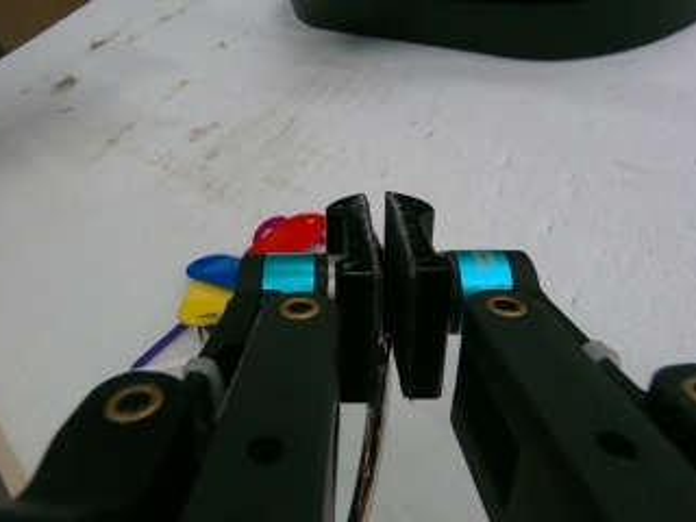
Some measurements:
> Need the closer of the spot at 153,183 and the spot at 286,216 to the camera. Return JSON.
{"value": "spot at 286,216"}
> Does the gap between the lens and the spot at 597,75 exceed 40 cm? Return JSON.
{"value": false}
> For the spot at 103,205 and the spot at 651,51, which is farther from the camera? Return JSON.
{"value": "spot at 103,205"}
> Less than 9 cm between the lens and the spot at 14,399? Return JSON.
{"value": false}
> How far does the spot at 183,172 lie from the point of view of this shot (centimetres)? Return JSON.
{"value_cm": 27.3}
